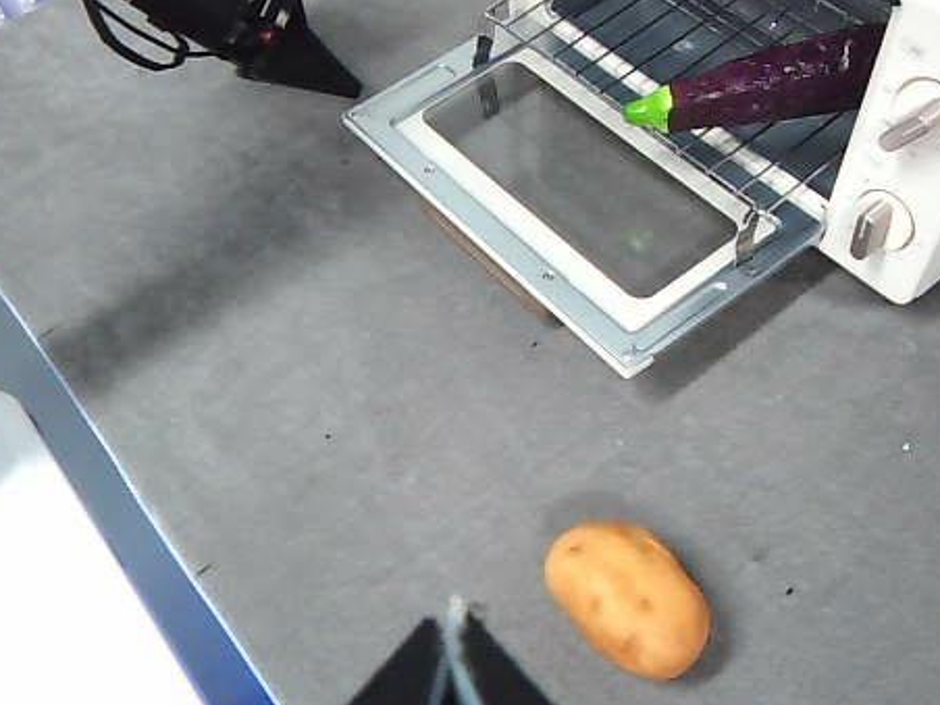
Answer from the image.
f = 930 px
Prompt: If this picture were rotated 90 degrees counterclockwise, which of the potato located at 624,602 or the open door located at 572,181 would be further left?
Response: the open door

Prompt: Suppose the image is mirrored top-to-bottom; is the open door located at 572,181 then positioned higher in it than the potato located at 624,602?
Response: no

